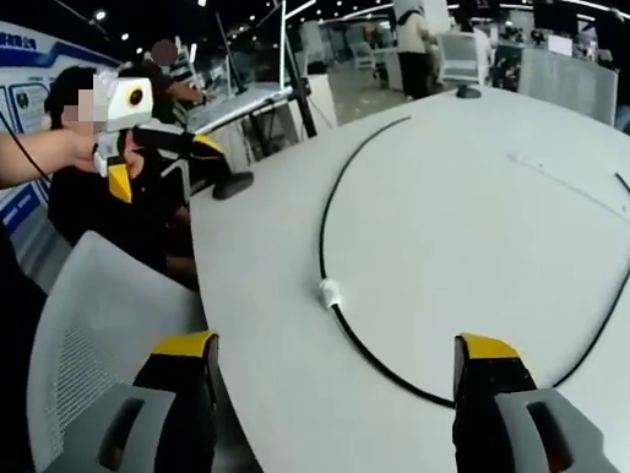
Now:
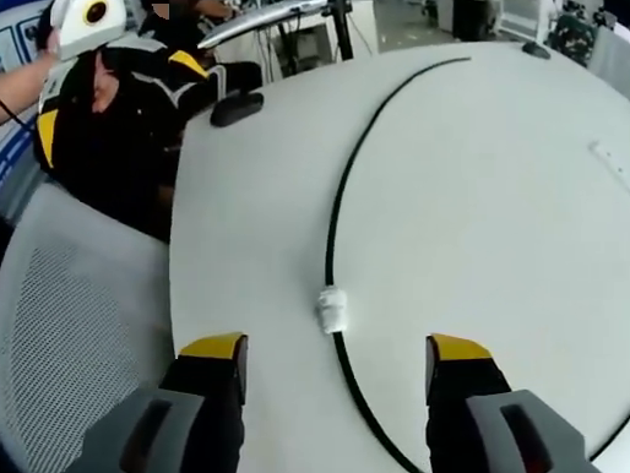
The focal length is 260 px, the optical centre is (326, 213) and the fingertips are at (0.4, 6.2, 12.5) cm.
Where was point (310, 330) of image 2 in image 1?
[314, 310]
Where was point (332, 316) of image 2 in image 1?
[329, 293]
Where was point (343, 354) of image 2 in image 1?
[341, 317]
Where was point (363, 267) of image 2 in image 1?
[350, 269]
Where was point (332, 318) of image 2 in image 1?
[329, 295]
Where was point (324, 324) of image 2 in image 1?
[324, 300]
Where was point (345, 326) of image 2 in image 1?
[339, 301]
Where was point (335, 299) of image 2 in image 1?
[329, 285]
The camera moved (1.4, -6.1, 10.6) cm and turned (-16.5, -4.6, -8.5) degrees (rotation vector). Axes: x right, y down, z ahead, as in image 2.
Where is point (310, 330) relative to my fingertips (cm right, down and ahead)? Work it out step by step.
In image 1: (314, 310)
Lens distortion: small
Without the rotation = (314, 310) rotated by (16.5, 4.6, 8.5) degrees = (327, 230)
Disparity in y = 230 - 330 = -100 px
Pixels from centre = 230 - 213 = 17 px
Depth = (focal length * move down - pixels from centre * move ahead) / disparity = (260 * (-6.1) - 17 * 10.6) / (-100) = (-1586 - 180.2) / (-100) = -1766.2 / (-100) = 17.7 cm
Right of the camera: about -1.2 cm
Down from the camera: about 8.6 cm
From the fingertips = (right, down, depth) - fingertips = (-1.2, 8.6, 17.7) - (0.4, 6.2, 12.5) = (-1.6, 2.4, 5.2) cm
Would closing now pinch that exact spot? no
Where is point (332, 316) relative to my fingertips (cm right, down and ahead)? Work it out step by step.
In image 1: (329, 293)
Lens distortion: small
Without the rotation = (329, 293) rotated by (16.5, 4.6, 8.5) degrees = (343, 217)
Disparity in y = 217 - 316 = -99 px
Pixels from centre = 217 - 213 = 4 px
Depth = (focal length * move down - pixels from centre * move ahead) / disparity = (260 * (-6.1) - 4 * 10.6) / (-99) = (-1586 - 42.4) / (-99) = -1628.4 / (-99) = 16.4 cm
Right of the camera: about 0.4 cm
Down from the camera: about 7.0 cm
From the fingertips = (right, down, depth) - fingertips = (0.4, 7.0, 16.4) - (0.4, 6.2, 12.5) = (0.0, 0.8, 3.9) cm
Would closing now pinch that exact spot? no
